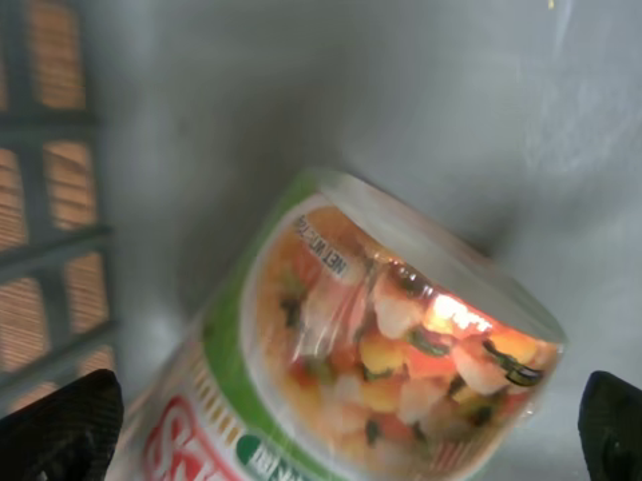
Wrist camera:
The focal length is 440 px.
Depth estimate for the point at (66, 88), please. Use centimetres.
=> 13.2 cm
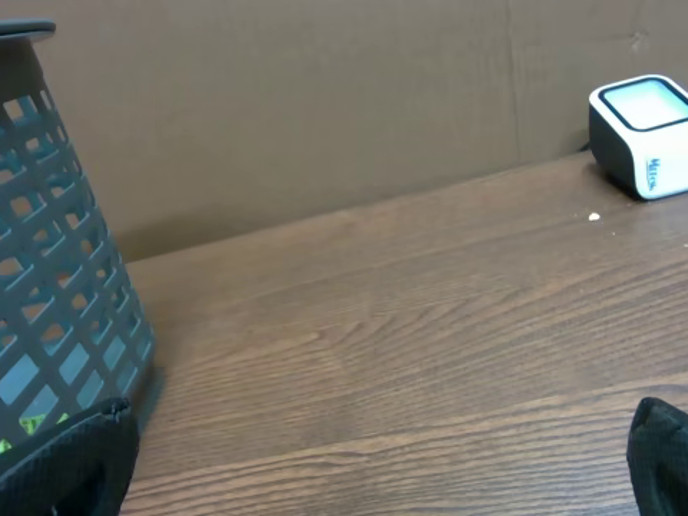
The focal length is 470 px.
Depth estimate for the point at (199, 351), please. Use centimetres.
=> 44.6 cm
